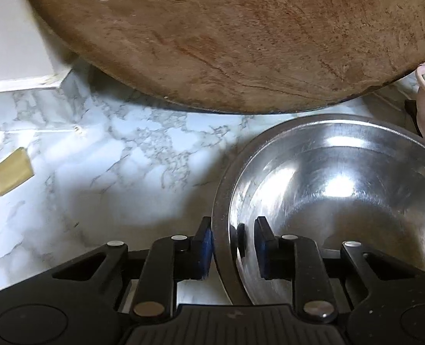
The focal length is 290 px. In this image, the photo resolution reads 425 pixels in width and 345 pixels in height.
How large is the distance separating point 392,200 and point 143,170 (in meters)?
0.20

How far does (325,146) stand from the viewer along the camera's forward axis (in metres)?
0.19

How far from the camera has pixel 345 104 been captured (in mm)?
277

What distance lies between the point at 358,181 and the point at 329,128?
1.81 inches

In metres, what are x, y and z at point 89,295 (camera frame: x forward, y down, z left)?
(0.065, 0.032, 0.032)

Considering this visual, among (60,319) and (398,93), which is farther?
(398,93)

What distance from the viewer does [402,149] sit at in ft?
0.59

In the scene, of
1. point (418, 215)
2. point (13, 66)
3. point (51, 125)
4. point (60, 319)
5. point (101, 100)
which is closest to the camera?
point (60, 319)

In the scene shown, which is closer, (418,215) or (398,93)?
(418,215)

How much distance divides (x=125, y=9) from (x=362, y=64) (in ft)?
0.64

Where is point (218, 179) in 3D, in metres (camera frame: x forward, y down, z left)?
(0.228, 0.006, -0.005)

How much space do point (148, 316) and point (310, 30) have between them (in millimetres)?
207

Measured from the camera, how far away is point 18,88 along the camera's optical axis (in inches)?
8.65

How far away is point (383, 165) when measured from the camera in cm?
18.7

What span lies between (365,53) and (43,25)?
0.27 metres

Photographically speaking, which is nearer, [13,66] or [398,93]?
[13,66]

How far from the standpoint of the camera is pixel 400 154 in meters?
0.18

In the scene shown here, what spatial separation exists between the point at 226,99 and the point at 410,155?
0.524 feet

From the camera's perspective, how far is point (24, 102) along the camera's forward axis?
234mm

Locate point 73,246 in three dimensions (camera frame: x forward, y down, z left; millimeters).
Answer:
(196, 56, 105)

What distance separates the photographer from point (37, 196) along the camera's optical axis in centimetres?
22.0

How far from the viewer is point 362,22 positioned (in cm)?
17.7

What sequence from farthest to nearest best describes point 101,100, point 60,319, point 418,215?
point 101,100 → point 418,215 → point 60,319
